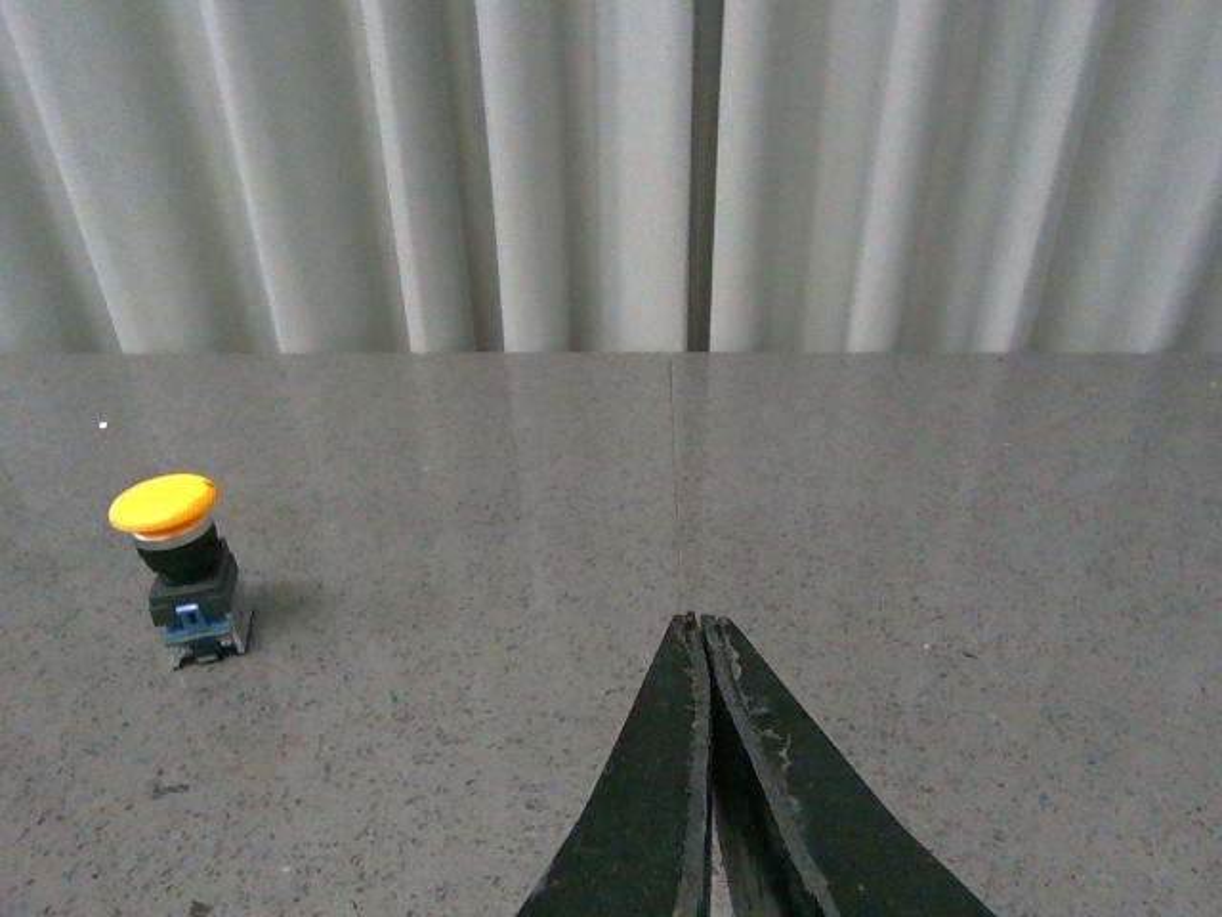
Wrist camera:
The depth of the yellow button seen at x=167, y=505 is 30 cm.
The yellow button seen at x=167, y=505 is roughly 4 cm across.
